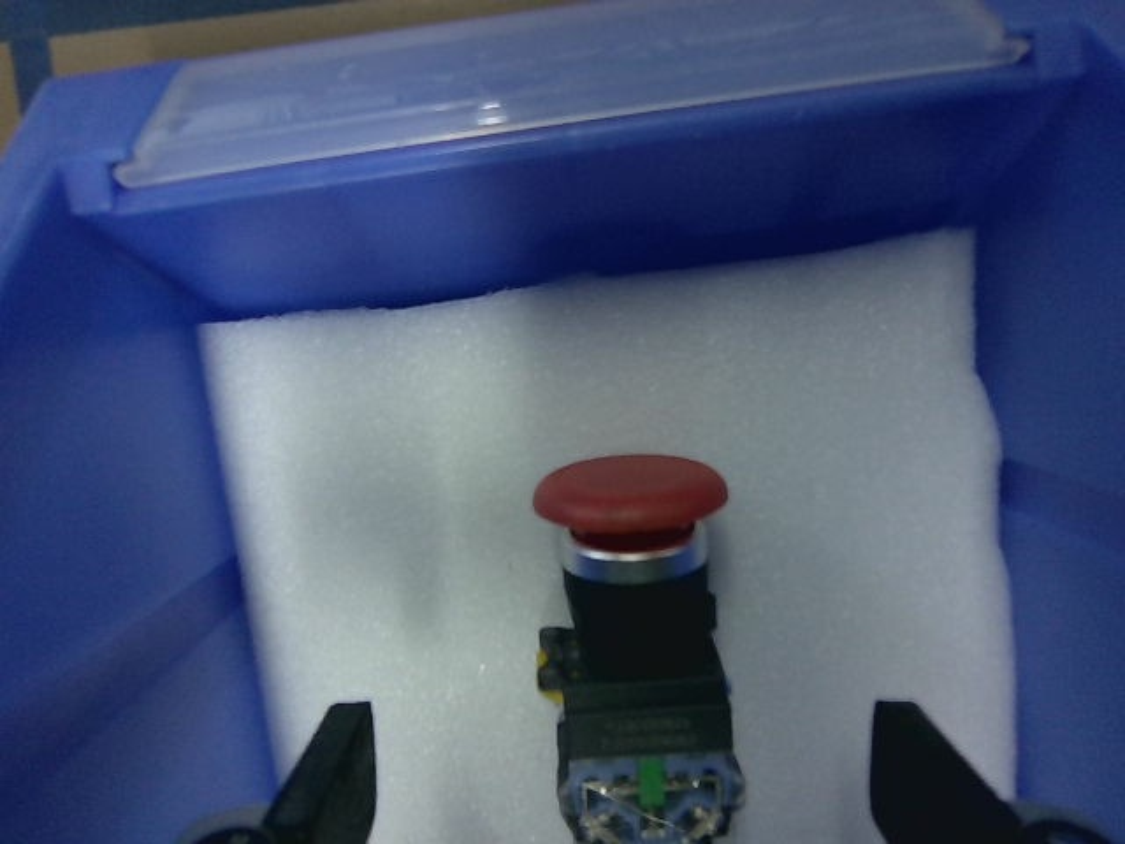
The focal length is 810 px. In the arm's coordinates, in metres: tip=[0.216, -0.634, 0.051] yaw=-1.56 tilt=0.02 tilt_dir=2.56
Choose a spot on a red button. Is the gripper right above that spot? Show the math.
Red button: at (630, 493)
Spot straight below the gripper: (627, 698)
Error right in the image ≈ 0.000 m
Error up in the image ≈ 0.042 m
Image right, in the arm's axes = (cos(yaw), sin(yaw)) = (cos(-1.56), sin(-1.56)) = (0.011, -1.000)
Image up, in the arm's axes = (-sin(yaw), cos(yaw)) = (1.000, 0.011)
Move = error right × image right + error up × image up = 0.000 × (0.011, -1.000) + 0.042 × (1.000, 0.011) = (0.042, 0.000) m
Target = tip + move = (0.216, -0.634) + (0.042, 0.000) = (0.258, -0.634) m
Distance to move = √(0.042² + 0.000²) = 0.042 m
Lined up (within 0.02 m)? 0.042 ≥ 0.02, so no
